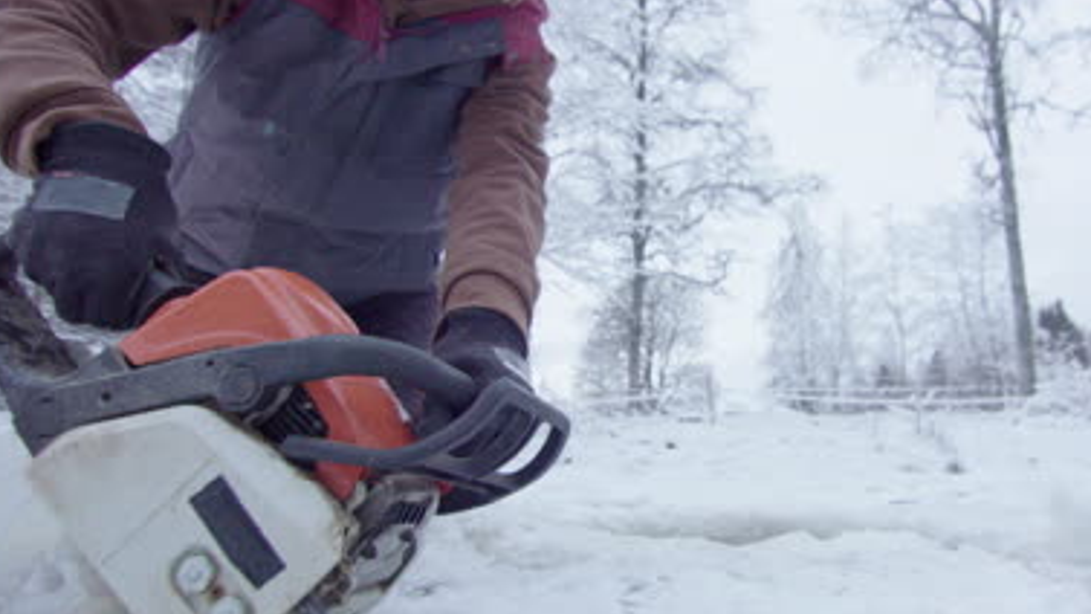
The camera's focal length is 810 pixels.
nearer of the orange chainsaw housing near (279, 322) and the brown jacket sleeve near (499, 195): The orange chainsaw housing.
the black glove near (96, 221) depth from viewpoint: 0.60 metres.
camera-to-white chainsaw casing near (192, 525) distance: 0.56 metres.
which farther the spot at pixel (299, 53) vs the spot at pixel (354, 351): The spot at pixel (299, 53).
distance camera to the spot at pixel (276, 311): 0.60 metres.
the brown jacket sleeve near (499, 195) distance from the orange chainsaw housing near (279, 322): 0.39 metres.
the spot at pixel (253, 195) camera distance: 0.95 metres.
